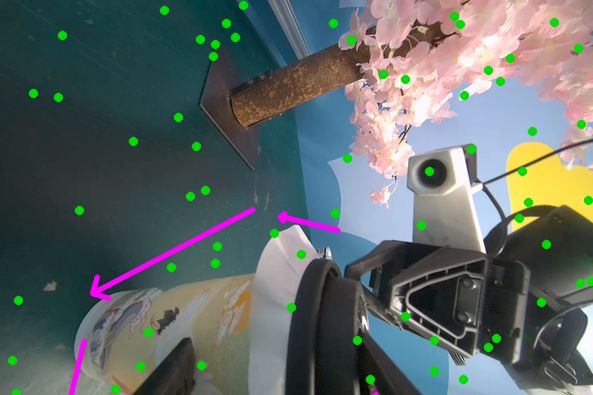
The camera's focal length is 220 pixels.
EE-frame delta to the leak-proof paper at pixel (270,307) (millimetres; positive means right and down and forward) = (-2, -20, -5)
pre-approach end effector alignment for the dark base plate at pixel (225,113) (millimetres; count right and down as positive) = (-75, -55)
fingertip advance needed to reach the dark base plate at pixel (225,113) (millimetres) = 294
